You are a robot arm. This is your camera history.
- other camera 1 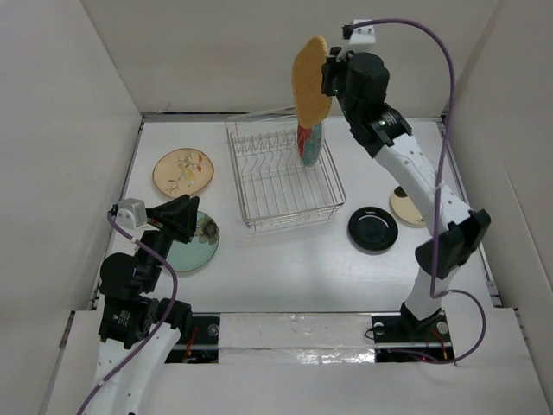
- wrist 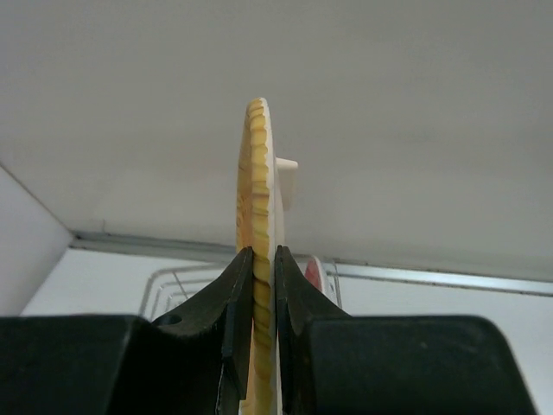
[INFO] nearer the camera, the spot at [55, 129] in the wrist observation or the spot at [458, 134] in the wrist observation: The spot at [458, 134] in the wrist observation.
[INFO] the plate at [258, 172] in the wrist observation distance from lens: 15.1 cm.
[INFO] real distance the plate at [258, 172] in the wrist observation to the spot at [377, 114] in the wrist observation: 32.5 cm.
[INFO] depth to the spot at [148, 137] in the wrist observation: 53.7 cm.
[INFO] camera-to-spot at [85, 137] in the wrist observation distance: 56.3 cm.
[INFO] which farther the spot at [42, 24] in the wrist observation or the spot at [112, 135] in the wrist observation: The spot at [112, 135] in the wrist observation.
